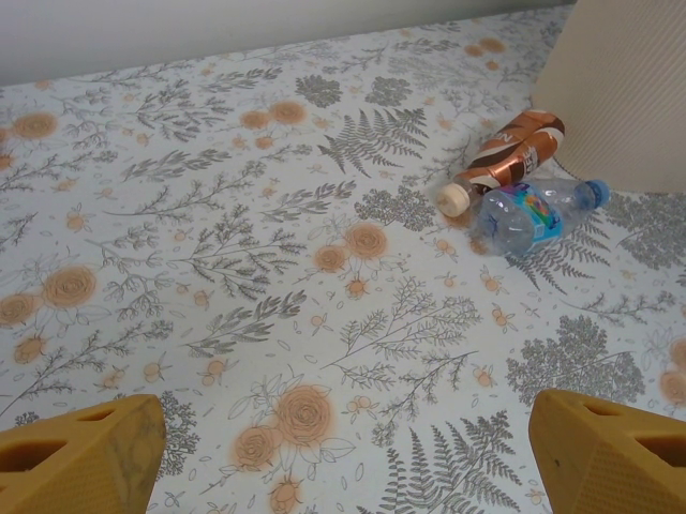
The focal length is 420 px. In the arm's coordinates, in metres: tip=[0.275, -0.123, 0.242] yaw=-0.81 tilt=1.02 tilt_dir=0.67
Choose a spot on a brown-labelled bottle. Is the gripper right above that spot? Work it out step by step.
Brown-labelled bottle: pixel (527, 141)
Going straight down, the gripper lands at: (301, 489)
Offset right in the picture ≈ 0.221 m
Offset up in the picture ≈ 0.314 m
Picture right, in the arm's axes = (cos(yaw), sin(yaw)) = (cos(-0.81), sin(-0.81)) = (0.689, -0.724)
Picture up, in the arm's axes = (-sin(yaw), cos(yaw)) = (0.724, 0.689)
Move = offset right · picture right + offset up · picture up = 0.221 · (0.689, -0.724) + 0.314 · (0.724, 0.689) = (0.380, 0.056) m
Goal = tip + move = (0.275, -0.123) + (0.380, 0.056) = (0.655, -0.067) m
Distance to move = √(0.380² + 0.056²) = 0.384 m
Lined up (within 0.02 m)? 0.384 ≥ 0.02, so no
